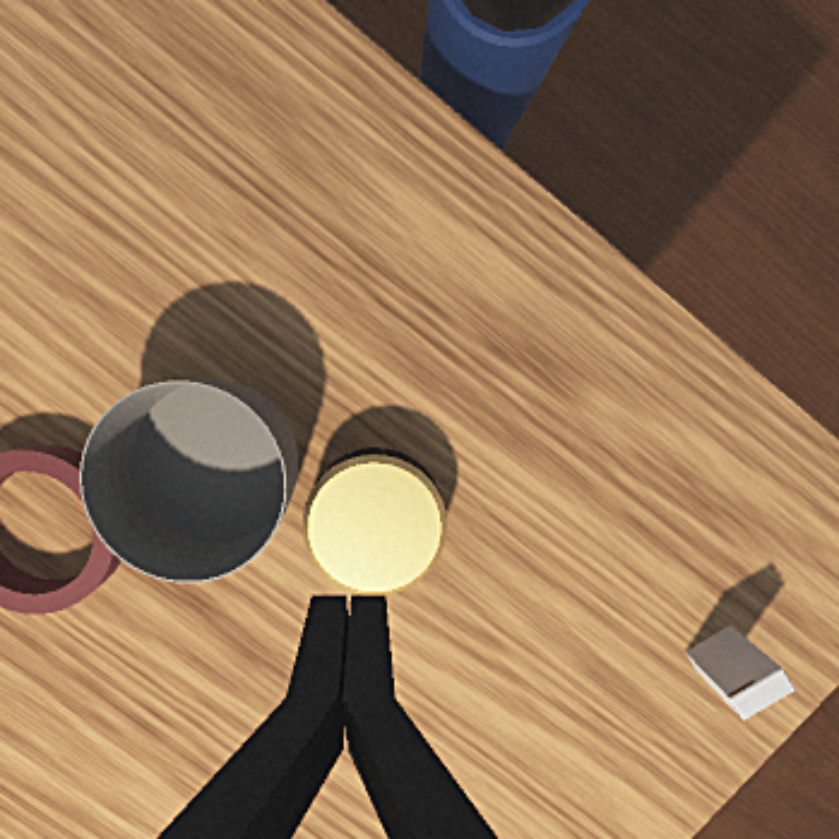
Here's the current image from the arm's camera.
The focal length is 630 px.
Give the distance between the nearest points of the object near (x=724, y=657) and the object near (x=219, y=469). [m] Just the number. 0.27
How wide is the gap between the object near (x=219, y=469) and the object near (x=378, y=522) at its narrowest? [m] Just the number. 0.01
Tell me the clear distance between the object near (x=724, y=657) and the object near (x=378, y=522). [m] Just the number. 0.18
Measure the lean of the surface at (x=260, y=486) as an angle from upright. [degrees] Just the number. 90
